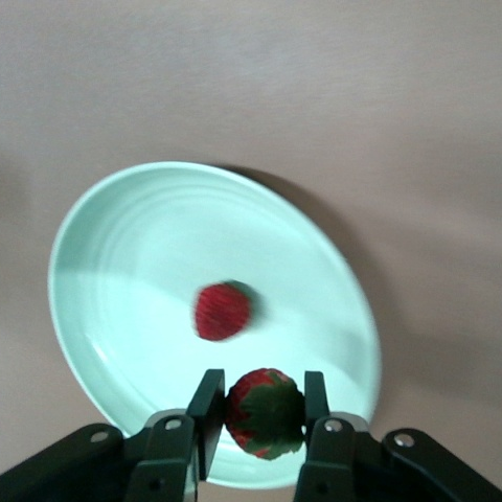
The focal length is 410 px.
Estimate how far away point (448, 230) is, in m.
0.189
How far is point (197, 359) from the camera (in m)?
0.255
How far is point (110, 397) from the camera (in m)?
0.269
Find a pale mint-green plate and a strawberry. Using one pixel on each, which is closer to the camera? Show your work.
Pale mint-green plate: at (161, 230), depth ≈ 23.2 cm
Strawberry: at (266, 402), depth ≈ 13.7 cm
Compare the depths: 13.7 < 23.2
Answer: strawberry
